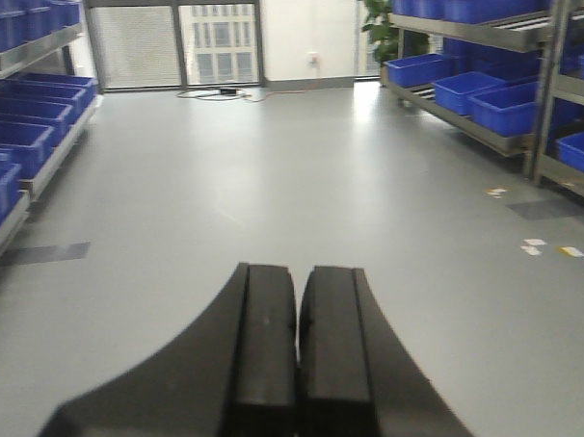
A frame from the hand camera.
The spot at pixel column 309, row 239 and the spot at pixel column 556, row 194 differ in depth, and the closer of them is the spot at pixel column 309, row 239.
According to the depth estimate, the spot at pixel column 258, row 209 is 7 feet from the camera.
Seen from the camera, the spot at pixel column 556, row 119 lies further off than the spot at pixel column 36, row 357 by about 4 feet.
